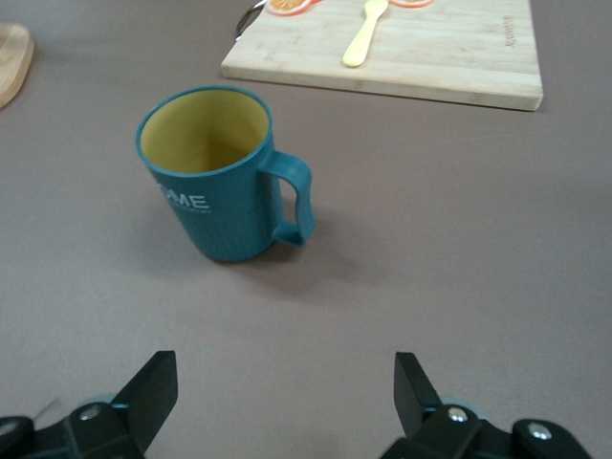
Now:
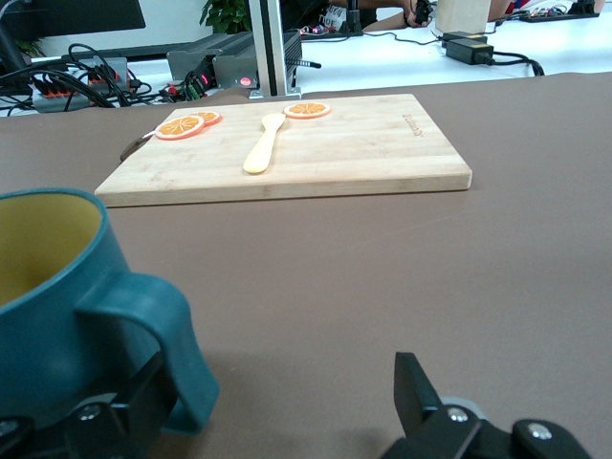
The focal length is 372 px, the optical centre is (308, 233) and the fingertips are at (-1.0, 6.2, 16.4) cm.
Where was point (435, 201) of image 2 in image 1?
[500, 117]
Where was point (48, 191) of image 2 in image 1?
[231, 89]
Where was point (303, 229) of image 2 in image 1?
[382, 125]
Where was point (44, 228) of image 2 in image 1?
[224, 111]
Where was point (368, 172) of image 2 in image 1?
[449, 81]
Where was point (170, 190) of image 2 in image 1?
[281, 72]
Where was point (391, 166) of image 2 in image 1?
[471, 78]
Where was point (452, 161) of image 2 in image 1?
[529, 81]
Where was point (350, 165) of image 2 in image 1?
[435, 71]
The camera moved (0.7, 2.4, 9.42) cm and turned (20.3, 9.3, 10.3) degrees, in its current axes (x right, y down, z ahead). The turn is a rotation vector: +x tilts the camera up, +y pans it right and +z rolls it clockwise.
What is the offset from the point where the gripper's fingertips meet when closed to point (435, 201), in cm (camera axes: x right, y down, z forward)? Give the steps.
In image 1: (500, 117)
Lens distortion: small
With the camera's turn undone = (500, 117) rotated by (-20.3, -9.3, -10.3) degrees = (411, 231)
Parallax in y = 231 - 201 = 30 px
Pixels from centre = 231 - 233 = -2 px
Depth = (focal length * move down - pixels from centre * move ahead) / parallax = (372 * 2.4 - (-2) * 9.42) / 30 = (892.8 - (-18.84)) / 30 = 911.64 / 30 = 30.4 cm
Right of the camera = (x - centre x) * depth / focal length = (435 - 308) * 30.4 / 372 = 10.4 cm
Down from the camera = (y - centre y) * depth / focal length = (201 - 233) * 30.4 / 372 = -2.6 cm
From the fingertips = (right, down, depth) - fingertips = (10.4, -2.6, 30.4) - (-1.0, 6.2, 16.4) = (11.4, -8.8, 14.0) cm
If I closed now, would that point be between the fingertips? no
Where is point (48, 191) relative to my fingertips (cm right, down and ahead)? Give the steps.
In image 1: (231, 89)
Lens distortion: small
With the camera's turn undone = (231, 89) rotated by (-20.3, -9.3, -10.3) degrees = (159, 244)
Parallax in x = 159 - 48 = 111 px
Pixels from centre = 159 - 308 = -149 px
Depth = (focal length * move right - pixels from centre * move ahead) / parallax = (372 * 0.7 - (-149) * 9.42) / 111 = (260.4 - (-1403.58)) / 111 = 1663.98 / 111 = 15.0 cm
Right of the camera = (x - centre x) * depth / focal length = (48 - 308) * 15.0 / 372 = -10.5 cm
Down from the camera = (y - centre y) * depth / focal length = (191 - 233) * 15.0 / 372 = -1.7 cm
From the fingertips = (right, down, depth) - fingertips = (-10.5, -1.7, 15.0) - (-1.0, 6.2, 16.4) = (-9.5, -7.9, -1.4) cm
If I closed now, would that point be between the fingertips? no
